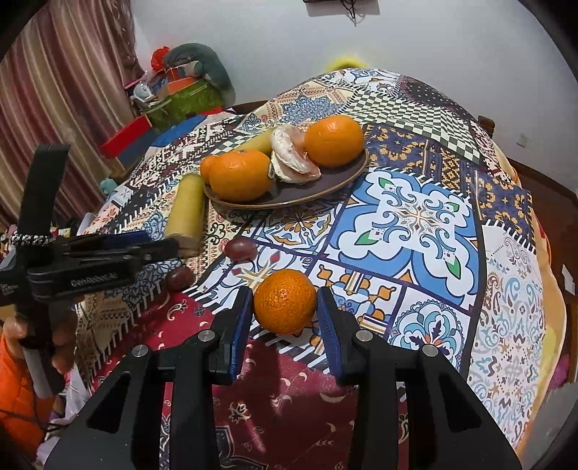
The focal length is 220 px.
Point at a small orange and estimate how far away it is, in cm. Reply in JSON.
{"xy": [284, 301], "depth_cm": 10.8}
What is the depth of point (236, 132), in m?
0.38
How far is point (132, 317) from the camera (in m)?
0.16
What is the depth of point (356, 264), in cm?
15.3
